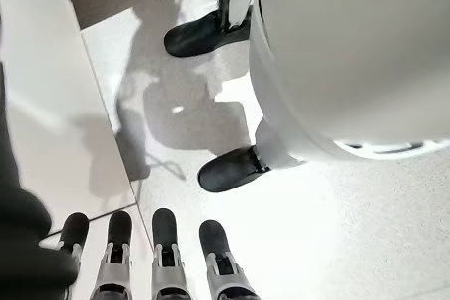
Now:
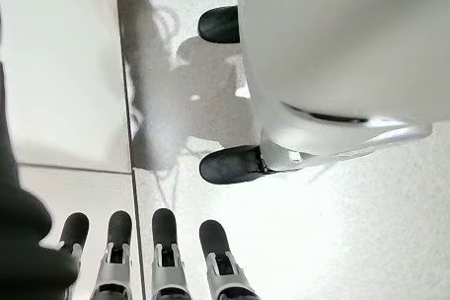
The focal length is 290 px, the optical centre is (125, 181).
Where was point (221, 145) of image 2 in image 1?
[213, 153]
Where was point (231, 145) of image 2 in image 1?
[223, 152]
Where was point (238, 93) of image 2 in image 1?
[216, 100]
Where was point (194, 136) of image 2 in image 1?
[185, 150]
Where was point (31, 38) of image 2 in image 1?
[22, 100]
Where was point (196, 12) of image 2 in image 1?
[160, 31]
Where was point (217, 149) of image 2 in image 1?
[211, 158]
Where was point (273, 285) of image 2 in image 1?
[295, 278]
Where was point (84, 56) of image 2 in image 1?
[69, 101]
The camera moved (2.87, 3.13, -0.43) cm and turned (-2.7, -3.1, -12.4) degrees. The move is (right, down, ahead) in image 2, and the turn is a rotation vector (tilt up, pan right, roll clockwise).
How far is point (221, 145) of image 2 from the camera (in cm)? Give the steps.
In image 1: (213, 153)
Lens distortion: small
With the camera's turn undone = (213, 153) rotated by (2.7, 3.1, 12.4) degrees = (236, 160)
Parallax in x = 236 − 221 = 15 px
Pixels from centre = 236 − 125 = 111 px
Depth = (focal length × move right − pixels from centre × move ahead) ÷ parallax = (290 × 2.87 − 111 × (-0.43)) ÷ 15 = (832.3 − (-47.73)) ÷ 15 = 880.03 ÷ 15 = 58.7 cm
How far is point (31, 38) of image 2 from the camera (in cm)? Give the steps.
In image 1: (22, 100)
Lens distortion: small
With the camera's turn undone = (22, 100) rotated by (2.7, 3.1, 12.4) degrees = (59, 68)
Parallax in y = 68 − 38 = 30 px
Pixels from centre = 68 − 181 = -113 px
Depth = (focal length × move down − pixels from centre × move ahead) ÷ parallax = (290 × 3.13 − (-113) × (-0.43)) ÷ 30 = (907.7 − 48.59) ÷ 30 = 859.11 ÷ 30 = 28.6 cm
